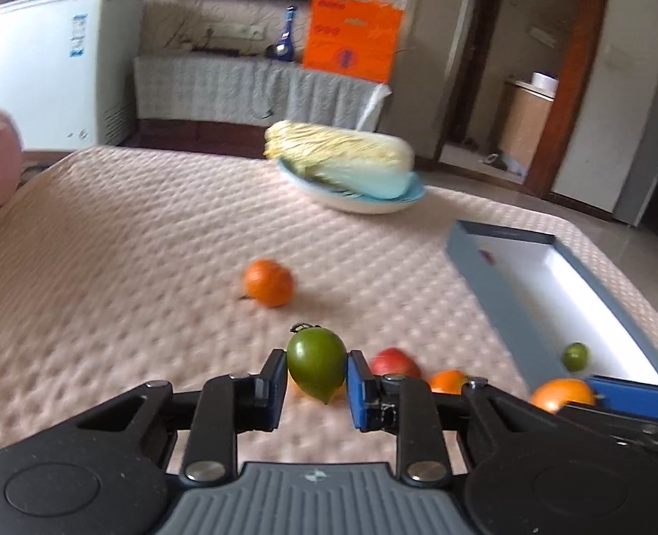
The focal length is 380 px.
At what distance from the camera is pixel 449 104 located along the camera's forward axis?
2074 millimetres

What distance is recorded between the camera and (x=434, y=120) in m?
2.128

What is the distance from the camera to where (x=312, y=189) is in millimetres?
434

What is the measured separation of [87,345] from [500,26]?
3.895m

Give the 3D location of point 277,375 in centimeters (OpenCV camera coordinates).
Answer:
(-1.7, 3.7, 12.5)

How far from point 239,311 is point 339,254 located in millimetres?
133

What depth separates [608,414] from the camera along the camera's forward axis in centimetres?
11.4

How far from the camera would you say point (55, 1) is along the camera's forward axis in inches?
38.83

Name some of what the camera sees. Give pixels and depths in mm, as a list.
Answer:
- quilted beige tablecloth [117, 268]: 291 mm

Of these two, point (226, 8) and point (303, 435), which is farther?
point (226, 8)

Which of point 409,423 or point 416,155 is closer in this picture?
point 409,423

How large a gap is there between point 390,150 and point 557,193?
2691 mm

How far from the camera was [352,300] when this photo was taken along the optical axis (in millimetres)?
322

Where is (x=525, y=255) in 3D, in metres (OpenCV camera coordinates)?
(0.258, -0.016, 0.445)

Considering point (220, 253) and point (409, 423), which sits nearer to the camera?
point (409, 423)

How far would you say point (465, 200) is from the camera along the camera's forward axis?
0.596 meters

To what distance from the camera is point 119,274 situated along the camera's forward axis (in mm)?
285

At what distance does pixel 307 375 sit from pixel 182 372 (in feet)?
0.394
